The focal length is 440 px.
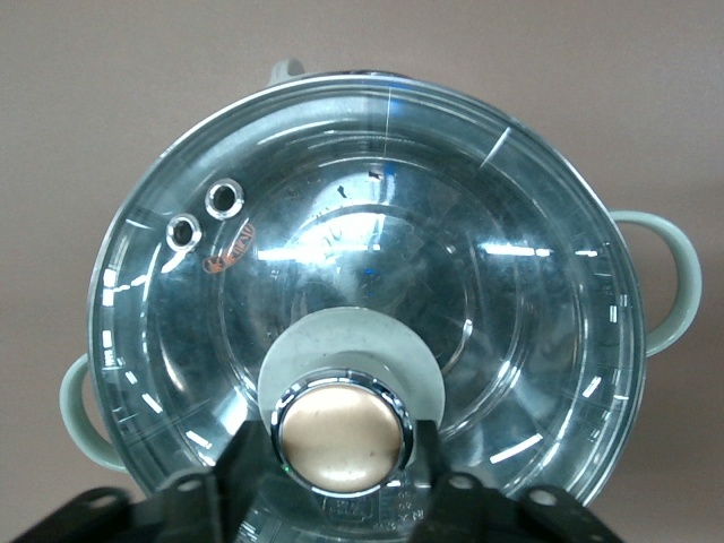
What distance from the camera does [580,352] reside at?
0.187 m

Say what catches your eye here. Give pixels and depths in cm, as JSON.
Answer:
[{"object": "tan knob", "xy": [343, 441], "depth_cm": 13.6}]

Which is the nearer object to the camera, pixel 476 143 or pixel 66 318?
pixel 476 143

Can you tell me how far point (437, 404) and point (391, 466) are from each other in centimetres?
3.4

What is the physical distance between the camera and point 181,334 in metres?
0.205

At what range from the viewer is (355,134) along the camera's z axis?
180mm

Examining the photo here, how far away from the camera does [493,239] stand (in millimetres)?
193

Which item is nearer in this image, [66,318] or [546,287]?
[546,287]

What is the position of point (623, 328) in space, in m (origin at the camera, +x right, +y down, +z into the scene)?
(0.106, 0.021, 0.179)

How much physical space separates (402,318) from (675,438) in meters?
0.275

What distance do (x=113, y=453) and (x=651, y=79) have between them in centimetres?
39.2

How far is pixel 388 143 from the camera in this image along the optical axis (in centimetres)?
18.2

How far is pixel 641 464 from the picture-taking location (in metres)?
0.339

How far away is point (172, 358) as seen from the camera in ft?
0.678

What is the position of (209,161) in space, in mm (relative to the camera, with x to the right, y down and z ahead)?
(-64, -48, 181)

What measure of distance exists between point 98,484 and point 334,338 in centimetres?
34.1

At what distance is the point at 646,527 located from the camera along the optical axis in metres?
0.350

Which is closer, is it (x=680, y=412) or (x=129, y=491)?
(x=680, y=412)
